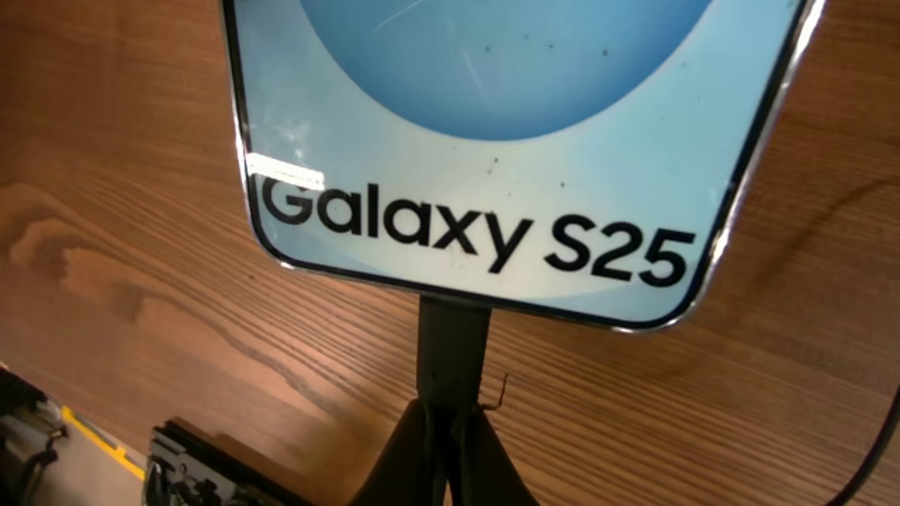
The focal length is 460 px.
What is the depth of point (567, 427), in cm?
33.0
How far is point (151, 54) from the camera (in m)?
0.44
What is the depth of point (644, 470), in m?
0.31
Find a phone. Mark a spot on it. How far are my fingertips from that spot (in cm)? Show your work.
Where the fingertips would meet: at (444, 419), depth ≈ 9.5 cm
Phone: at (501, 146), depth ≈ 6.2 cm
Forward = object depth - fingertip depth = 6.2 - 9.5 = -3.3 cm
Right of the fingertips ≈ 0.8 cm
Down from the fingertips ≈ -4.9 cm
Straight-line distance = √(forward² + right² + down²) = √((-3.3)² + 0.8² + (-4.9)²) = 6.0 cm
